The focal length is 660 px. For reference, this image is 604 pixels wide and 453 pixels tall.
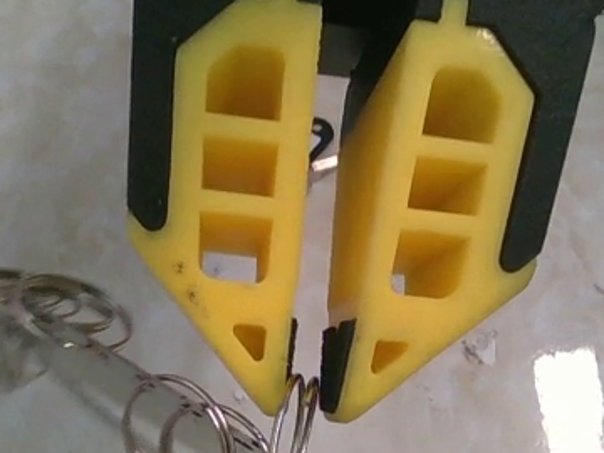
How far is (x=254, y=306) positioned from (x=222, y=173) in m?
0.021

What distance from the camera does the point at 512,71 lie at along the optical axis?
95 mm

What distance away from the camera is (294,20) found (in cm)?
9.2

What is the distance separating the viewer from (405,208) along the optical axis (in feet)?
0.318

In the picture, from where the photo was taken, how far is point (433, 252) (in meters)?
0.103

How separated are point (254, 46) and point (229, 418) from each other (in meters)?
0.187

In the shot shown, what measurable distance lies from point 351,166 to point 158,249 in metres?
0.044

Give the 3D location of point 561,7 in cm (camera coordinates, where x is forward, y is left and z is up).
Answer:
(9.5, -3.5, 3.0)

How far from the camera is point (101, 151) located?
0.325 metres

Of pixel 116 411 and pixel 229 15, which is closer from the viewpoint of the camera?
pixel 229 15

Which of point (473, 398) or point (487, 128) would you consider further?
point (473, 398)

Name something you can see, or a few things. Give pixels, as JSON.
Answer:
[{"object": "small keyring", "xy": [291, 426]}]

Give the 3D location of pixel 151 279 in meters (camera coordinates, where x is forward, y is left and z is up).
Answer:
(0.283, 0.065, -0.023)

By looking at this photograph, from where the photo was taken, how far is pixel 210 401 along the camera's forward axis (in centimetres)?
24.2

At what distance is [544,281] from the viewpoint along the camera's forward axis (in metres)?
0.283

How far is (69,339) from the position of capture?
266 mm

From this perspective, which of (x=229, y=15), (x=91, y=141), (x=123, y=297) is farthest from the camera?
(x=91, y=141)

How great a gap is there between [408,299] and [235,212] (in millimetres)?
29
